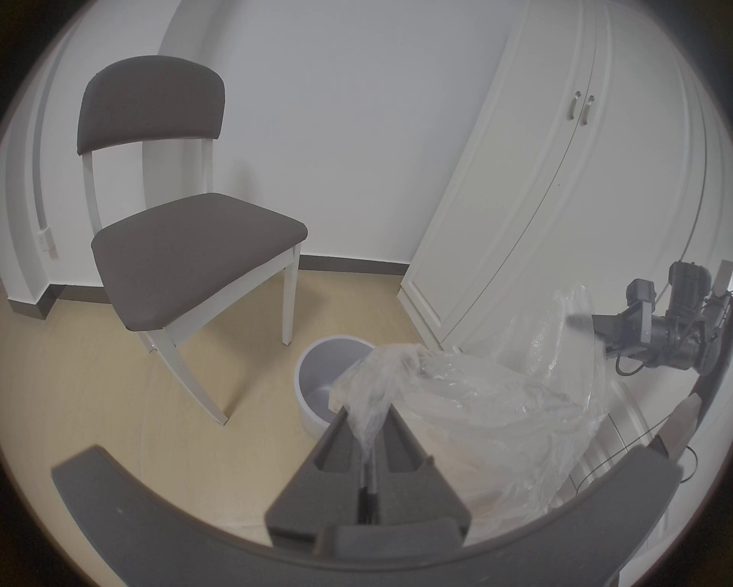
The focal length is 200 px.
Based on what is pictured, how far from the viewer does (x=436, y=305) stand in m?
0.81

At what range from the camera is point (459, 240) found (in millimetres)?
697

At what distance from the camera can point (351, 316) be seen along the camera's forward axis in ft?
2.89

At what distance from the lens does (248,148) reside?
1.888 ft

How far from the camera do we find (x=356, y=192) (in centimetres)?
84.7

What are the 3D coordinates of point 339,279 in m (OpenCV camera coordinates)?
(-0.141, -0.079, 1.066)

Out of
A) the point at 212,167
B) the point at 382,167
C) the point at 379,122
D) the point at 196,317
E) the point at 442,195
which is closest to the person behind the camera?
the point at 196,317

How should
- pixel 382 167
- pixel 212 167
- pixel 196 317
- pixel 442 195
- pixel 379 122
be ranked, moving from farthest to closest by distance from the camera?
pixel 442 195 > pixel 382 167 > pixel 379 122 > pixel 212 167 > pixel 196 317

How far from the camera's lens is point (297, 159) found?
0.67m

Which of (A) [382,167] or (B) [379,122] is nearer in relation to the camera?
(B) [379,122]

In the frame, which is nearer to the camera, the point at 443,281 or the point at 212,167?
the point at 212,167

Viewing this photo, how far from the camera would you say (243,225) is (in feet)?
1.13

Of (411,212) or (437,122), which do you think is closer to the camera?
(437,122)

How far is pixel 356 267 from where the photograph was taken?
114.1 centimetres

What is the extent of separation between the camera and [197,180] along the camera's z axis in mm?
419

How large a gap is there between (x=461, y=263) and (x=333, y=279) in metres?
0.64

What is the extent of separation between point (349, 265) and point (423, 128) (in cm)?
79.6

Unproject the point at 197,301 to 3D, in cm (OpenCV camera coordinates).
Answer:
(-21.2, 1.0, 20.2)

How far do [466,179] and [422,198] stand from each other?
340 millimetres

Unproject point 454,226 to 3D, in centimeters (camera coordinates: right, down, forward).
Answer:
(34.9, -26.6, 72.0)

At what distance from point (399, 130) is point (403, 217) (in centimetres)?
43.7

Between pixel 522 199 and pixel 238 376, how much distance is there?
102.2cm

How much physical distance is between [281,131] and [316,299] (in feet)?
2.34
